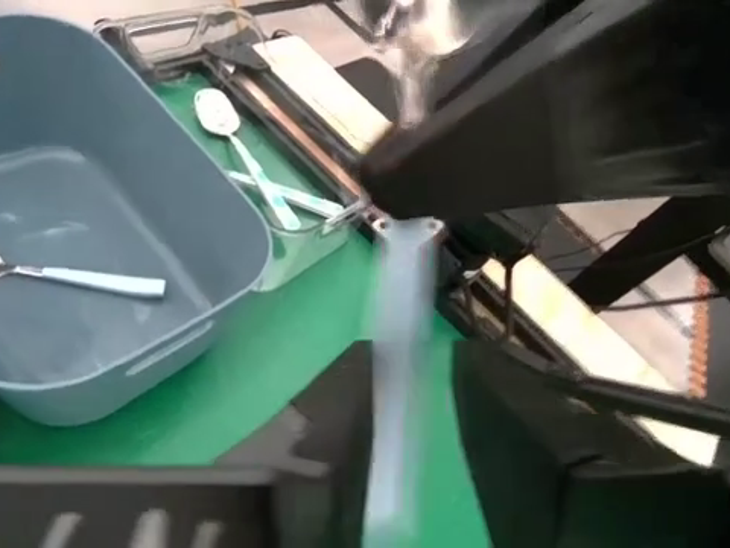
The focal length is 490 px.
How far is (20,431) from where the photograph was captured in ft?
1.040

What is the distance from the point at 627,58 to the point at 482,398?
0.068 metres

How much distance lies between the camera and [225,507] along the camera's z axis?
35 millimetres

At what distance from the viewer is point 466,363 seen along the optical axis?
0.092 metres

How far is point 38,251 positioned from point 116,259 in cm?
5.6

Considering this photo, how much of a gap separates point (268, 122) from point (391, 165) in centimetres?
50.0

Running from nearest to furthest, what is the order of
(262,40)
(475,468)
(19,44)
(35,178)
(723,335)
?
(475,468) < (19,44) < (35,178) < (262,40) < (723,335)

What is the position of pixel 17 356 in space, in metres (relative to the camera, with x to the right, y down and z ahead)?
(-0.241, 0.058, 0.338)

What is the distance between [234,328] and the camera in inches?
16.34

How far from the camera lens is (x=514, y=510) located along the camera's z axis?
0.072m

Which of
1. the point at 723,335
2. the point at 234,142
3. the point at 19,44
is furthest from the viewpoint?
the point at 723,335

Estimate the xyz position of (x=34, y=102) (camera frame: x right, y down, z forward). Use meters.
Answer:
(-0.271, -0.140, 0.400)

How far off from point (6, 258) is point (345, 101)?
1.404 ft

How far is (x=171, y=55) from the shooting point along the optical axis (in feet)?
1.719

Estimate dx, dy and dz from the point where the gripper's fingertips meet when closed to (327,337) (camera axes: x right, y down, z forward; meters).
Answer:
(-0.044, 0.037, 0.335)

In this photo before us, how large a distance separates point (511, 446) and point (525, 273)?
55.4 centimetres

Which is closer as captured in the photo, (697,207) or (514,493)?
(514,493)

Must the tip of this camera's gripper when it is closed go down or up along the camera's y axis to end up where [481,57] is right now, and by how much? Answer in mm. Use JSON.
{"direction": "up", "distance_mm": 67}

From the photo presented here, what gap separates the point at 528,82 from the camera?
90 millimetres

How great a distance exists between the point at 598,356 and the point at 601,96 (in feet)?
1.757

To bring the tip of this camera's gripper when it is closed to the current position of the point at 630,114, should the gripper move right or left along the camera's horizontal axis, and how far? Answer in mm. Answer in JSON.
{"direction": "right", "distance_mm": 43}

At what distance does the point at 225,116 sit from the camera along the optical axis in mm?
530

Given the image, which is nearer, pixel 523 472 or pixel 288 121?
pixel 523 472

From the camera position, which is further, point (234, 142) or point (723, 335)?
point (723, 335)

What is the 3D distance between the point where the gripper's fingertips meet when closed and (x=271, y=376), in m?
0.313

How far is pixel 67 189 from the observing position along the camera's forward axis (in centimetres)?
42.4

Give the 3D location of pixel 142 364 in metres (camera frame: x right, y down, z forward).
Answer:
(-0.129, 0.052, 0.283)
